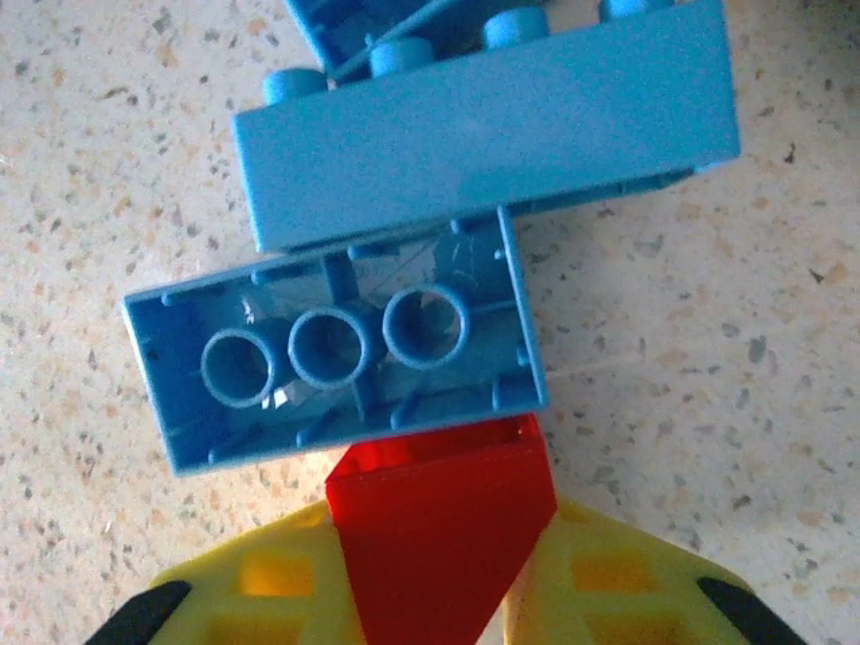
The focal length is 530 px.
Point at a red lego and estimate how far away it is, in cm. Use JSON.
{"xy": [444, 511], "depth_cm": 7.3}
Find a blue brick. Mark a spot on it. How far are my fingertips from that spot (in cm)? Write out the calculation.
Where the fingertips would meet: pixel (439, 523), depth: about 9.3 cm
Blue brick: pixel (276, 356), depth: about 8.5 cm
Ahead = object depth - fingertip depth = 8.5 - 9.3 = -0.8 cm
Right of the fingertips: about -2.6 cm
Down from the fingertips: about -3.0 cm
Distance = sqrt(ahead^2 + right^2 + down^2) = sqrt((-0.8)^2 + (-2.6)^2 + (-3.0)^2) = 4.0 cm
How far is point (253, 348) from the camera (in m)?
0.095
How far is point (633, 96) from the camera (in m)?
0.064
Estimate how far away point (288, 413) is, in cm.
9.7
